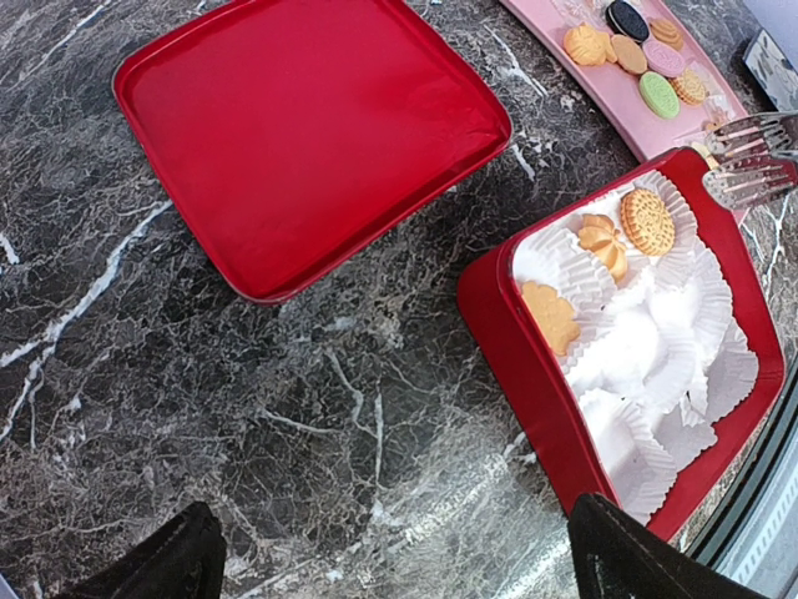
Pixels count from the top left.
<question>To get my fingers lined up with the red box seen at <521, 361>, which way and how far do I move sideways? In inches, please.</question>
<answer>right by 2.3</answer>
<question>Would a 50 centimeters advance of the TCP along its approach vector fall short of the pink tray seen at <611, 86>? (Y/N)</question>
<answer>N</answer>
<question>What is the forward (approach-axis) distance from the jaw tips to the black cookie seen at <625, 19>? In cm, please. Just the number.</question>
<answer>30.0</answer>
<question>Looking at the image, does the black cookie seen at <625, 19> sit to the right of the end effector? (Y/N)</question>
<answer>Y</answer>
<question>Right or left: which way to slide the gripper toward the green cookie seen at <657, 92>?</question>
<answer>right</answer>
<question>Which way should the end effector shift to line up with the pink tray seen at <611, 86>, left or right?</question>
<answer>right</answer>
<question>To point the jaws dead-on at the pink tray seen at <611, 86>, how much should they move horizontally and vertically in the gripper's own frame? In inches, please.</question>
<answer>right by 6.8, then up by 5.1</answer>
